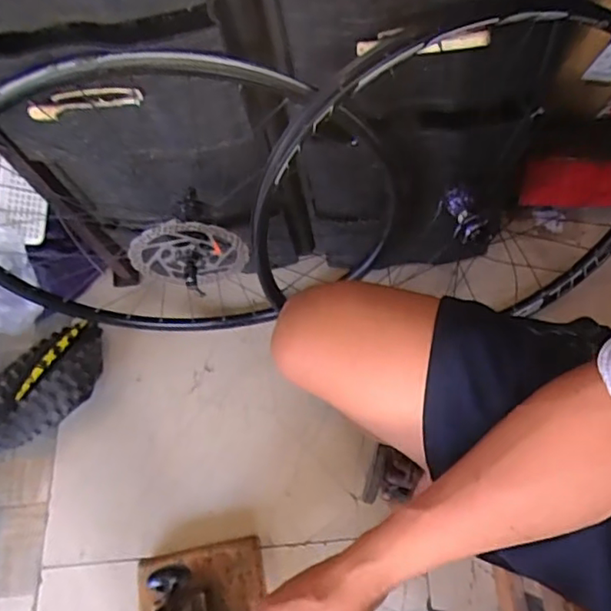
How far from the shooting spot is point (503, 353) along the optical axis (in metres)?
0.45

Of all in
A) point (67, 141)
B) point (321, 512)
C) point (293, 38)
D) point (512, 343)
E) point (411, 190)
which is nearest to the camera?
point (512, 343)

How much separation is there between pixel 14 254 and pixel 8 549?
47.6 cm

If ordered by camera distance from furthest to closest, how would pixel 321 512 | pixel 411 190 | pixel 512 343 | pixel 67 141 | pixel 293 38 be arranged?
pixel 321 512 → pixel 411 190 → pixel 67 141 → pixel 293 38 → pixel 512 343

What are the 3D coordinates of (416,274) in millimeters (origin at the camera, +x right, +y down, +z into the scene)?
(206, -57, 1069)

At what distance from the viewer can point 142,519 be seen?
3.261 feet

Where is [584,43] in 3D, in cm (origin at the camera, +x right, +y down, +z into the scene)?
(34.1, -32.0, 67.3)

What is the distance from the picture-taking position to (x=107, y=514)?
3.283 feet

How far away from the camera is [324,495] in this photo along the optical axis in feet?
3.18

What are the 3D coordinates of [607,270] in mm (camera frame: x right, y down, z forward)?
(550, -63, 1026)

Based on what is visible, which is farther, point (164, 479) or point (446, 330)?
point (164, 479)

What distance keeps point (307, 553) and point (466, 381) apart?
0.61 m

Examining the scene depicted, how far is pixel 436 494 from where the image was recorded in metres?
0.43

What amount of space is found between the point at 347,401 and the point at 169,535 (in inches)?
24.15

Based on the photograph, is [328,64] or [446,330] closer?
[446,330]

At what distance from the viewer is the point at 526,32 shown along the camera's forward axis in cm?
58.8

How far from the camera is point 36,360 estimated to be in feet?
3.28

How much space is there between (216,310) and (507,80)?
25.49 inches

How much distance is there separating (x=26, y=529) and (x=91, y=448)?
0.502ft

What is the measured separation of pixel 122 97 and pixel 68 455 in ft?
2.16

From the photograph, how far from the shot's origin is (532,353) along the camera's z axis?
0.45 m

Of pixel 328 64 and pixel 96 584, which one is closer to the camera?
pixel 328 64

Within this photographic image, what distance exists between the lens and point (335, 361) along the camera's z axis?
48.3 cm
